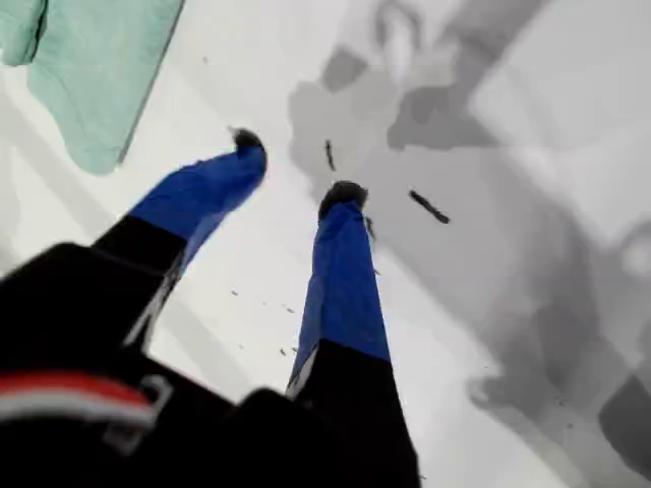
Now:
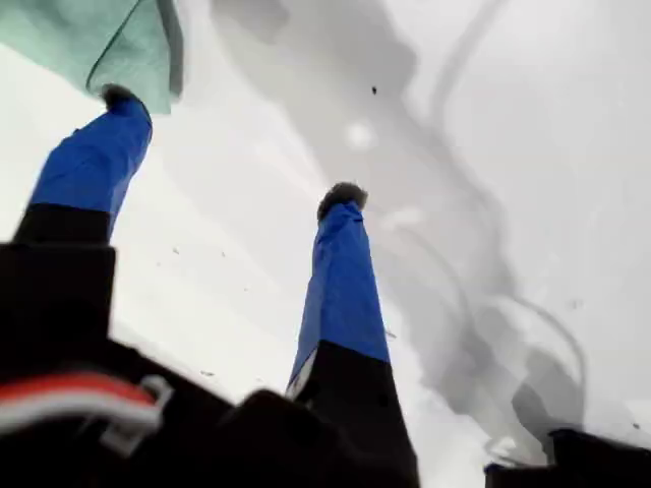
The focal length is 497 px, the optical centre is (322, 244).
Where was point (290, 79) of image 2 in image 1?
out of view
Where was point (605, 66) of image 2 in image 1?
out of view
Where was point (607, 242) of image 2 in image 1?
out of view
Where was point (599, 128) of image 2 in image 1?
out of view
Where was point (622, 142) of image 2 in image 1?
out of view
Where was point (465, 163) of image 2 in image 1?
out of view
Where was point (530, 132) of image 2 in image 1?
out of view
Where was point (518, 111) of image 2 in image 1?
out of view
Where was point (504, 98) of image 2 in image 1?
out of view
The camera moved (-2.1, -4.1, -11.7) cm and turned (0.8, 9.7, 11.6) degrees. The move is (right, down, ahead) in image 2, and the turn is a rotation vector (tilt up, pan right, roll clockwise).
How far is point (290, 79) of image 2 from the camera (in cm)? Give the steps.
Match in image 1: out of view, so can't triangulate
Estimated depth ≈ 24.6 cm
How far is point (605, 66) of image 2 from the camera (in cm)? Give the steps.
Match in image 1: out of view, so can't triangulate
Estimated depth ≈ 19.8 cm
